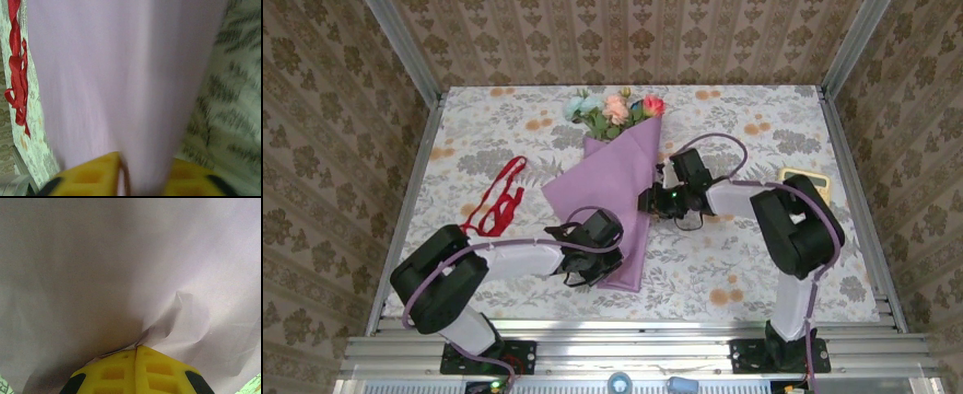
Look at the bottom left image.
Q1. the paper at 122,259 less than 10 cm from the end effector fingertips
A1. Yes

